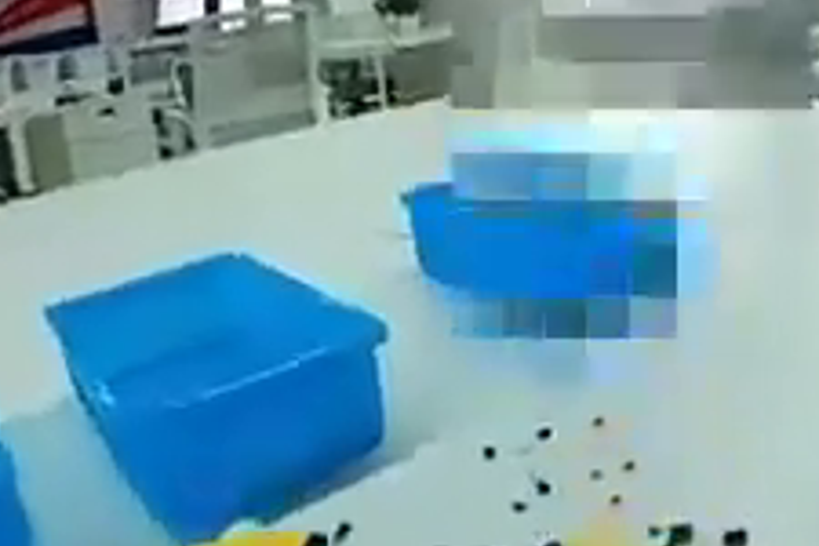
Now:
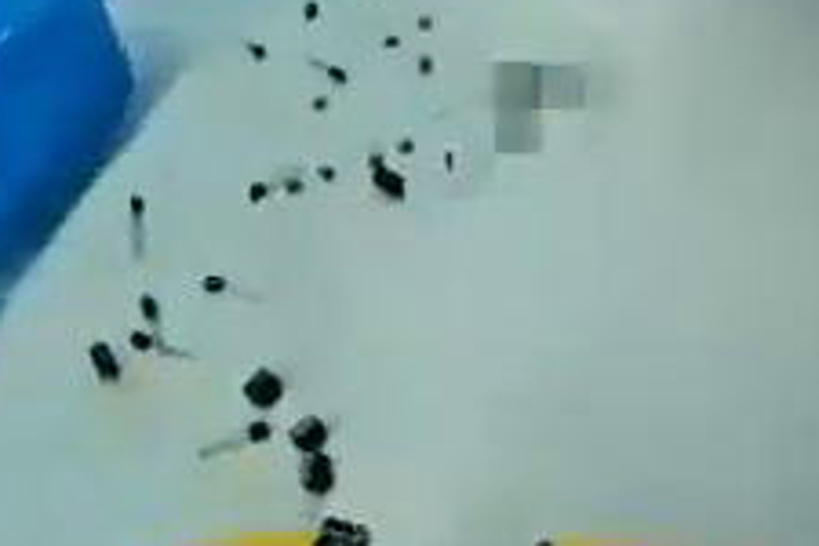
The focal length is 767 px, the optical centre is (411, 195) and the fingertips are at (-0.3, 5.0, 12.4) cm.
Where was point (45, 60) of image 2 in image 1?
[315, 393]
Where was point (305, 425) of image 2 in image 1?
out of view
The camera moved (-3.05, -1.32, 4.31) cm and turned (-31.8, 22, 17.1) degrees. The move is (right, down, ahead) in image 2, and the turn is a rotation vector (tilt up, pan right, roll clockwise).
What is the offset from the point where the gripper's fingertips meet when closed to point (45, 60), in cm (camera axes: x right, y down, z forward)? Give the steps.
In image 1: (315, 393)
Lens distortion: too large to triangulate
Estimated depth ≈ 22.6 cm
Right of the camera ≈ -11.9 cm
Down from the camera ≈ -4.4 cm
From the fingertips = (right, down, depth) - fingertips = (-11.9, -4.4, 22.6) - (-0.3, 5.0, 12.4) = (-11.6, -9.4, 10.2) cm
Between the fingers? no
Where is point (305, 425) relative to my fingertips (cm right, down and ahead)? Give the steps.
In image 1: out of view, so can't triangulate
Estimated depth ≈ 17.3 cm
Right of the camera ≈ -2.5 cm
Down from the camera ≈ 5.4 cm
From the fingertips = (right, down, depth) - fingertips = (-2.5, 5.4, 17.3) - (-0.3, 5.0, 12.4) = (-2.2, 0.4, 4.9) cm
Between the fingers? no
